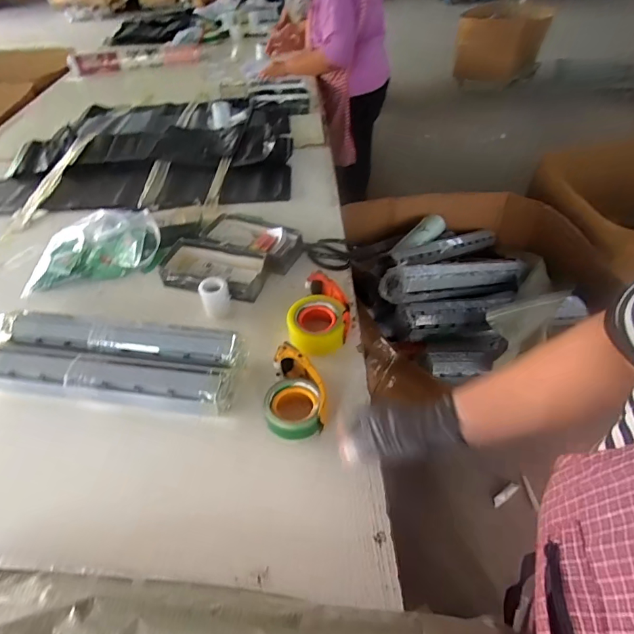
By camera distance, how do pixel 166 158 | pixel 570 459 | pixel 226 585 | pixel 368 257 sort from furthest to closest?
1. pixel 368 257
2. pixel 166 158
3. pixel 226 585
4. pixel 570 459

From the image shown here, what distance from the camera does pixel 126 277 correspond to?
93.8 cm

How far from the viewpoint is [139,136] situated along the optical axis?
144.9cm

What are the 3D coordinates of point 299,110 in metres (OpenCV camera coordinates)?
(-0.069, -0.829, 1.685)

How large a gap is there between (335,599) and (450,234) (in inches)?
58.07

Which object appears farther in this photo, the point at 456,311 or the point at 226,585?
the point at 456,311

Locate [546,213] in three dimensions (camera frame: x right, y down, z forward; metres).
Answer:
(0.856, -0.388, 1.571)

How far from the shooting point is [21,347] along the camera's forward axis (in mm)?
715

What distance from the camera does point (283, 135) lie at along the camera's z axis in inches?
58.85

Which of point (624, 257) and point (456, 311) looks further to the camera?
point (624, 257)

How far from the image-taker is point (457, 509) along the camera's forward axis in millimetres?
1449

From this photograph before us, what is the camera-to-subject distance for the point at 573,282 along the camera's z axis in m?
1.50

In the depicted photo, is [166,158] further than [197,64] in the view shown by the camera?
No

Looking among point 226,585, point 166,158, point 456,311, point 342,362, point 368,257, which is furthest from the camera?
point 368,257

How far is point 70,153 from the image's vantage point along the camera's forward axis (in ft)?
4.40

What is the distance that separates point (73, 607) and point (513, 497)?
4.682 ft

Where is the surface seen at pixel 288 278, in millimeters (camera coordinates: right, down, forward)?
(-65, -86, 943)

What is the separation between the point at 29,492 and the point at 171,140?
109.0 centimetres

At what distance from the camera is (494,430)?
0.46 m

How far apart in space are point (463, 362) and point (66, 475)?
35.11 inches

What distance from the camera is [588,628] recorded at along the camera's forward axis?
0.26 m

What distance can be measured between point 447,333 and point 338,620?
35.02 inches

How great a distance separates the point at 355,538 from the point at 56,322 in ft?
2.04
